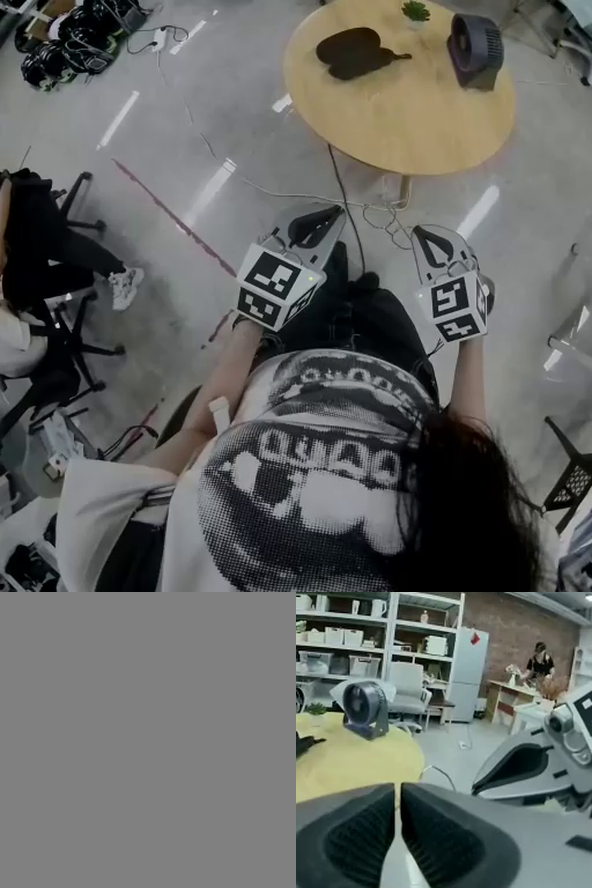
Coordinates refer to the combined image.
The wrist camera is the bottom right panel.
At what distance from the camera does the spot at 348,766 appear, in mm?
Looks like 441 millimeters.
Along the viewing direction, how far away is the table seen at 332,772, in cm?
Its depth is about 40.1 centimeters.
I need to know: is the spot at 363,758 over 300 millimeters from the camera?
yes
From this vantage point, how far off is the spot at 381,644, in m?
Maybe 2.513 meters.
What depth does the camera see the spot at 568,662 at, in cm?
Somewhere near 427.9 centimeters.
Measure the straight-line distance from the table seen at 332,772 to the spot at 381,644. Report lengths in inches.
About 106.0 inches.
